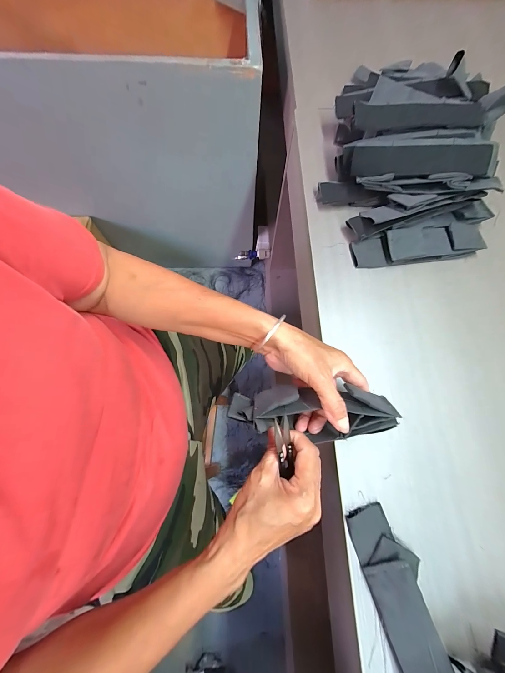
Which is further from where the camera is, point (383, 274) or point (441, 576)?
point (383, 274)

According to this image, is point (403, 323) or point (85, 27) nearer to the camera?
point (403, 323)

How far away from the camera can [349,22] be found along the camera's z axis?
0.656 meters

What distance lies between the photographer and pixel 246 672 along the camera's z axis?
31.15 inches

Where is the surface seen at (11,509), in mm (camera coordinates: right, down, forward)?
(-146, 104, 160)

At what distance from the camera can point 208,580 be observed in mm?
224

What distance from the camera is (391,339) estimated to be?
1.257 ft

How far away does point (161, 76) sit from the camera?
559 millimetres

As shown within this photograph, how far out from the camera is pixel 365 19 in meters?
0.650

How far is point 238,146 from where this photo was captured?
0.691 meters

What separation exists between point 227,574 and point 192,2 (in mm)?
1215

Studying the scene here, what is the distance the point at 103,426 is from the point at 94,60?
2.443 feet

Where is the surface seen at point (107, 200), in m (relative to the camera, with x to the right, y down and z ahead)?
(-0.440, -0.412, 0.805)

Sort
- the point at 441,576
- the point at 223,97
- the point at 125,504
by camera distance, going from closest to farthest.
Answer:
1. the point at 125,504
2. the point at 441,576
3. the point at 223,97

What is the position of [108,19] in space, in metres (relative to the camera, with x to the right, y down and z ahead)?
(-0.416, -0.915, 0.766)

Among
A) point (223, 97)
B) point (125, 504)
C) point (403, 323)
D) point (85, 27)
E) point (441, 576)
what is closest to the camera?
point (125, 504)

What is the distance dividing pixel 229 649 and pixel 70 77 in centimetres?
156.7

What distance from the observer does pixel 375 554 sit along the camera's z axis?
0.936ft

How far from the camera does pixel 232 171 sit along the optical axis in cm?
74.8

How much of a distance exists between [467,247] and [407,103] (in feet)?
0.759

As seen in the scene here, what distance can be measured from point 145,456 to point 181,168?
29.82 inches

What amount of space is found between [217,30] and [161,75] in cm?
40.1

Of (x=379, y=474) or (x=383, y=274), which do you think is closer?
(x=379, y=474)
